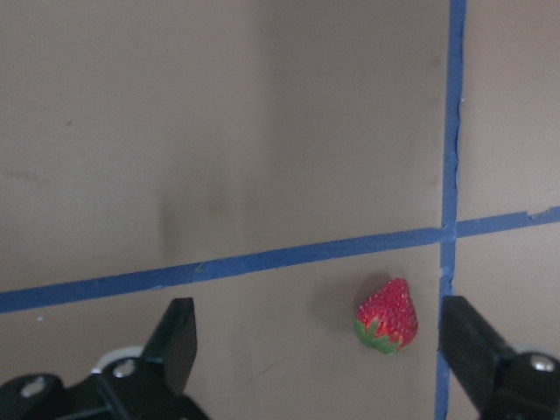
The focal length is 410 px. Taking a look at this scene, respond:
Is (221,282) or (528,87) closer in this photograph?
(221,282)

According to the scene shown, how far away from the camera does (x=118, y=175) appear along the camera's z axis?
181mm

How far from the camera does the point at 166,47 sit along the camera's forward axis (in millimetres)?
175

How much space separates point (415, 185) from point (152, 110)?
0.14m

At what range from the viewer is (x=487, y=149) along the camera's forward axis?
8.95 inches

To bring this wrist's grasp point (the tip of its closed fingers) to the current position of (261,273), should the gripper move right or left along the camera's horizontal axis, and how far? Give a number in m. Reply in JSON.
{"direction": "left", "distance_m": 0.025}

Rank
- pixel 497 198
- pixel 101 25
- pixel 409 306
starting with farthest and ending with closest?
pixel 497 198 → pixel 409 306 → pixel 101 25

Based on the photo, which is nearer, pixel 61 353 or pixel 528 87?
pixel 61 353

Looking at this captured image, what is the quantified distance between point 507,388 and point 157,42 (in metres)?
0.17

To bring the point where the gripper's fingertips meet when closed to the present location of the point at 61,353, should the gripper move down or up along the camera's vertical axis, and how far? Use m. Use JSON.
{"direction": "down", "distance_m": 0.028}

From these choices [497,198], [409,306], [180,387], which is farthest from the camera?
[497,198]

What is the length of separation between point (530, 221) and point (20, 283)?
27.3 cm

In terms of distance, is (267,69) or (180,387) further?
(267,69)

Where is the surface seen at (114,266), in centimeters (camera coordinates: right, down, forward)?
(-7.9, 2.6, 18.8)

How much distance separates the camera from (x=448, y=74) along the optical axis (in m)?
0.21

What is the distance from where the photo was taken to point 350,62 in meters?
0.20

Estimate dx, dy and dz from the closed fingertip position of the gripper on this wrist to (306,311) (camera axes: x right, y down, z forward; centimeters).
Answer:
(-0.1, 1.6, 5.9)

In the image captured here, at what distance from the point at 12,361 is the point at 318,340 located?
147 mm

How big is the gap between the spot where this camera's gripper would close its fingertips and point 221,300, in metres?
0.06

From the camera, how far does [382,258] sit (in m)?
0.22

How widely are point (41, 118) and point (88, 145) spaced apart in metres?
0.02

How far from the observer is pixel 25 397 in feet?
0.29

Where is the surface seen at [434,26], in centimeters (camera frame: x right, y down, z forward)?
(7.4, -9.1, 20.5)

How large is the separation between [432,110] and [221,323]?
0.507 feet

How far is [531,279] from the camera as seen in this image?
0.837 ft

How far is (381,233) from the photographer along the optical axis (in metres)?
0.22

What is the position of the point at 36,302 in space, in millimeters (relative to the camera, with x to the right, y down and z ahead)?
(-112, 42, 182)
